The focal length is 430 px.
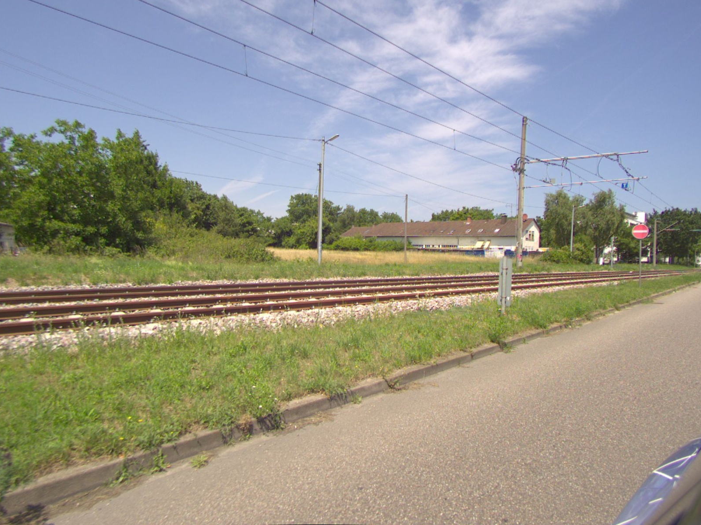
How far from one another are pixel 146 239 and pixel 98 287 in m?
23.8

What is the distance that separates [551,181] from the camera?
1115 inches

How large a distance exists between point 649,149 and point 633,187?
13.4 feet

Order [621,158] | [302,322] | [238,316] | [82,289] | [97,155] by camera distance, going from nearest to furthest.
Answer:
1. [302,322]
2. [238,316]
3. [82,289]
4. [97,155]
5. [621,158]

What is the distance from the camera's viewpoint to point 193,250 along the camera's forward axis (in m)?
27.3

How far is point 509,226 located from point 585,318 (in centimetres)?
6523

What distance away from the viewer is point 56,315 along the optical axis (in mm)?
6521

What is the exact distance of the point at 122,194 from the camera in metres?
25.5

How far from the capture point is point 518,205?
105ft

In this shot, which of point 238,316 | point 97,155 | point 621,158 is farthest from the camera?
point 621,158

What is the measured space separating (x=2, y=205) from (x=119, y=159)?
23.4ft

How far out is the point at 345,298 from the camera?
362 inches

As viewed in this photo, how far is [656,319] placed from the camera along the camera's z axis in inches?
447

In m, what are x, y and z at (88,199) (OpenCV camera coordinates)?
(-16.50, -3.80, 26.19)

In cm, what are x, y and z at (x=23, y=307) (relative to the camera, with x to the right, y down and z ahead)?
(-537, 71, 675)

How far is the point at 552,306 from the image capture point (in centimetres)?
1156

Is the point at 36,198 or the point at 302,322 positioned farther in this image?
the point at 36,198

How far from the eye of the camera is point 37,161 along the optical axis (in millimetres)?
22946

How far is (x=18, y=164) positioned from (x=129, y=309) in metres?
25.5

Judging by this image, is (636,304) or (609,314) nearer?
(609,314)

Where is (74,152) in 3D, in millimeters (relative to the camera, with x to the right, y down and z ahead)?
(-17468, -6668, 26247)

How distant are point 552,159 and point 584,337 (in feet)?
81.9

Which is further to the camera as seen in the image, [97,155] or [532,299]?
[97,155]
